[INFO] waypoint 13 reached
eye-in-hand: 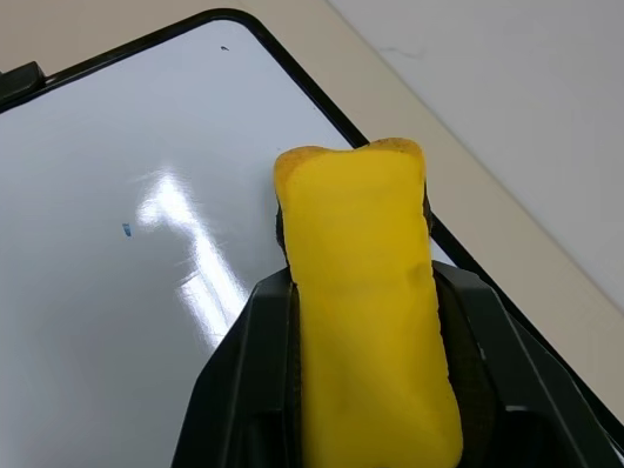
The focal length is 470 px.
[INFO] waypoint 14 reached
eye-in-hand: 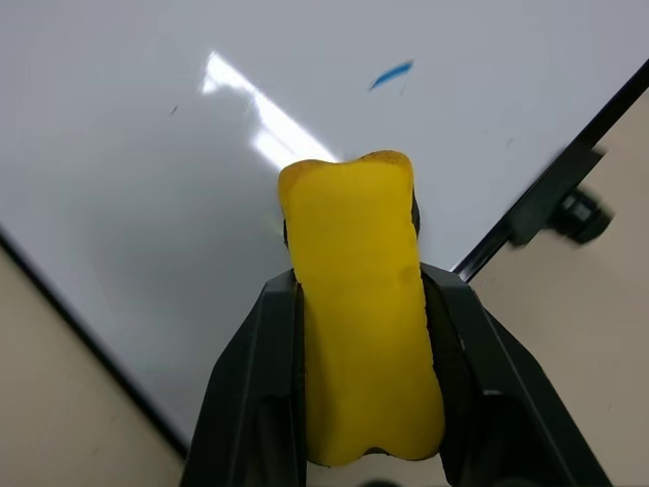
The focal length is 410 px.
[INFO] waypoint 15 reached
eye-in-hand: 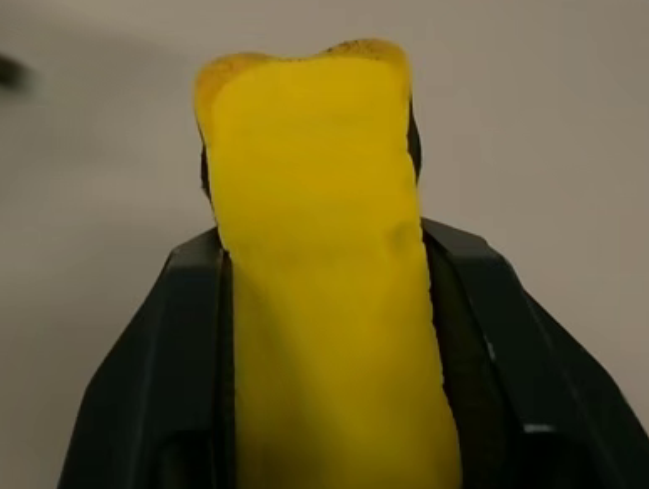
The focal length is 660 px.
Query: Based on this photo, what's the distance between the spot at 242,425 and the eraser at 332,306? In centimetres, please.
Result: 1.7 centimeters
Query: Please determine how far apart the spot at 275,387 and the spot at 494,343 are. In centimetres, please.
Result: 2.4 centimeters
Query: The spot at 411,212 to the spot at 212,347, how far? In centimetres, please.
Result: 3.2 centimeters
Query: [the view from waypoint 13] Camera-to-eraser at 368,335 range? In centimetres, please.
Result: 7.5 centimeters
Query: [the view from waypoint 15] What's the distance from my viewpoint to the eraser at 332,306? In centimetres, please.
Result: 7.8 centimeters
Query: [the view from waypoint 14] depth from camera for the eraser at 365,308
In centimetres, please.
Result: 7.8 centimeters
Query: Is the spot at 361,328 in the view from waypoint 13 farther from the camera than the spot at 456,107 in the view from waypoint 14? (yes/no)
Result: no
